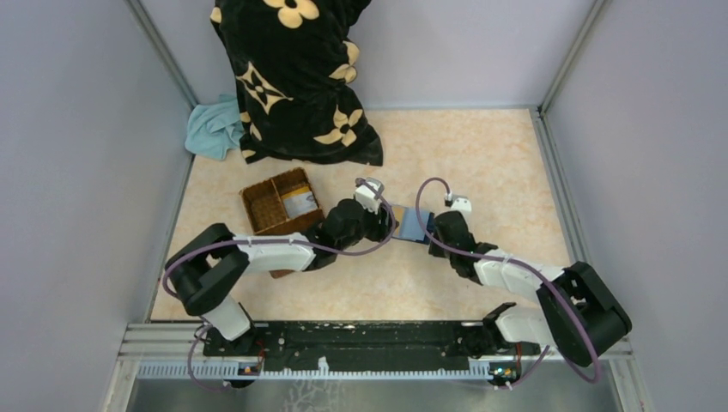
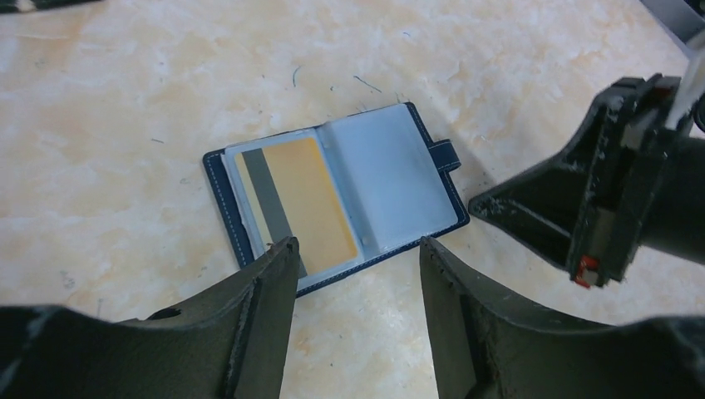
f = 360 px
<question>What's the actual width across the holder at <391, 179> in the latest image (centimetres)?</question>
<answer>9.9 cm.</answer>
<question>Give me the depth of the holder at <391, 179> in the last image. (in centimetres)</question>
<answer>24.3 cm.</answer>
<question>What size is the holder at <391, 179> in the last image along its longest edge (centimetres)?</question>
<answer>16.6 cm.</answer>
